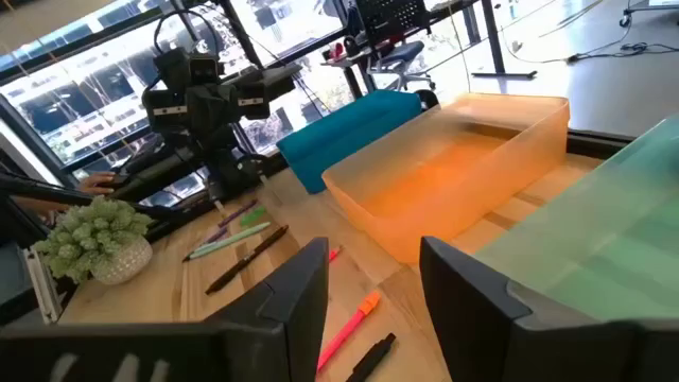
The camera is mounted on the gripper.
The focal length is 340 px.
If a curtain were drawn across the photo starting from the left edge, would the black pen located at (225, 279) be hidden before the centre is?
yes
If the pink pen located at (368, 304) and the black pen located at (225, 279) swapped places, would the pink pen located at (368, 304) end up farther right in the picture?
no
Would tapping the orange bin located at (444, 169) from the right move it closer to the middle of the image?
yes
